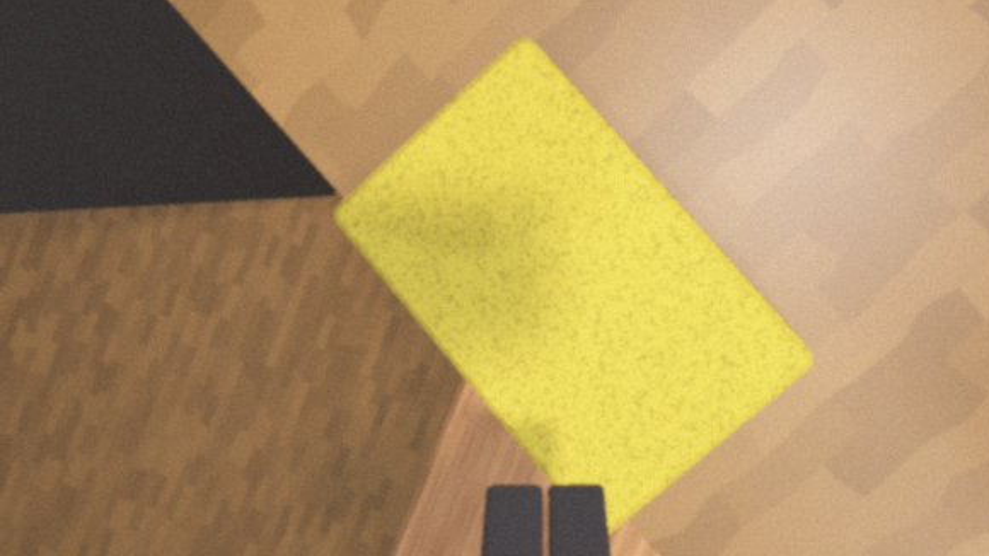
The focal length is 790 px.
Prompt: Sideways move to line up with the sponge at (570, 285), please. Report lengths in centimetres.
Response: Right: 0.7 centimeters

Prompt: Sideways move to line up with the surface at (555, 367), please. Report lengths in centimetres.
Response: Right: 0.3 centimeters

Prompt: Sideways move to line up with the surface at (316, 29), please. Report lengths in centimetres.
Response: Left: 7.2 centimeters

Prompt: Sideways move to line up with the surface at (372, 198), please. Report lengths in centimetres.
Response: Left: 4.6 centimeters

Prompt: Teleop check: in the wrist view, should I jog up or down to line up with the surface at (316, 29), and how far? Report lengths in centimetres.
Response: Up: 5.0 centimeters

Prompt: Relative to the claw's center line in the wrist camera, how far up or down is the surface at (372, 198)? Report lengths in centimetres.
Response: Up: 1.7 centimeters

Prompt: If the hand keeps moving straight where it points, how far until the fingertips are level with the sponge at (570, 285)? Report lengths in centimetres.
Response: 7.5 centimeters

